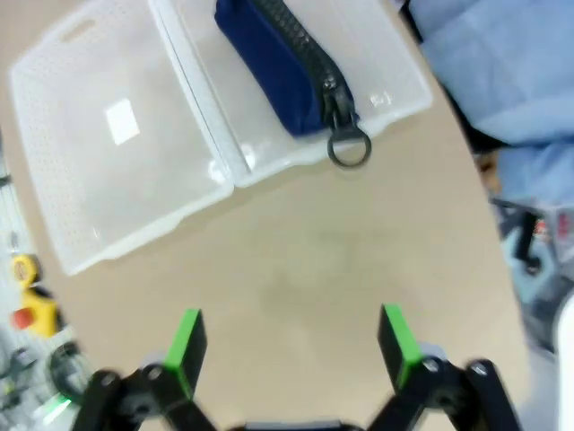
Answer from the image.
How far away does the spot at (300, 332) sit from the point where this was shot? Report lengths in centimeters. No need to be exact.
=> 38 cm
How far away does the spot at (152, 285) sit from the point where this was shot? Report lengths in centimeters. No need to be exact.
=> 37 cm
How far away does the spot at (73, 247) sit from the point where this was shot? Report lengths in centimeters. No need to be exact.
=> 32 cm
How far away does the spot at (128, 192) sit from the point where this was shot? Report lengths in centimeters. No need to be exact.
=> 36 cm
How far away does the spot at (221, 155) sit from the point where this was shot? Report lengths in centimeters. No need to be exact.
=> 36 cm
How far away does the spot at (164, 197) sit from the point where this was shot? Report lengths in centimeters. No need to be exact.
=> 36 cm
